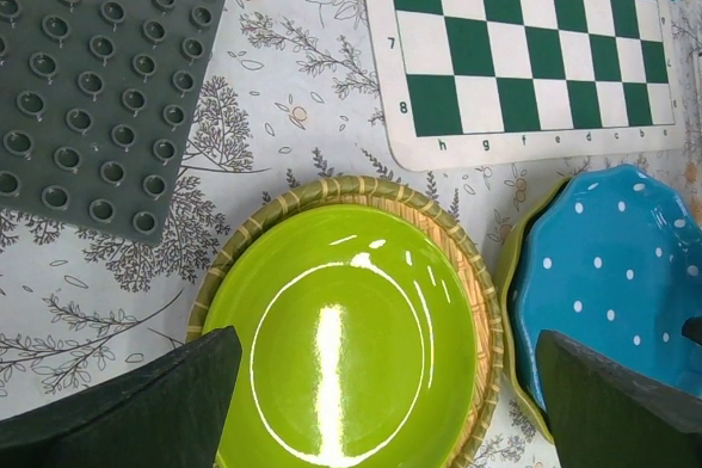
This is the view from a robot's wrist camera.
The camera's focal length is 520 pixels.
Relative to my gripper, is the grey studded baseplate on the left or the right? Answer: left
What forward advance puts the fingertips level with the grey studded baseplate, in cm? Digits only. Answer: 10.0
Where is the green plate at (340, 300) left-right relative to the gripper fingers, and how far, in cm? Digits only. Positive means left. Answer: +2.2
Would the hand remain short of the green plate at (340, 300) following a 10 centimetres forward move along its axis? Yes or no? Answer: no
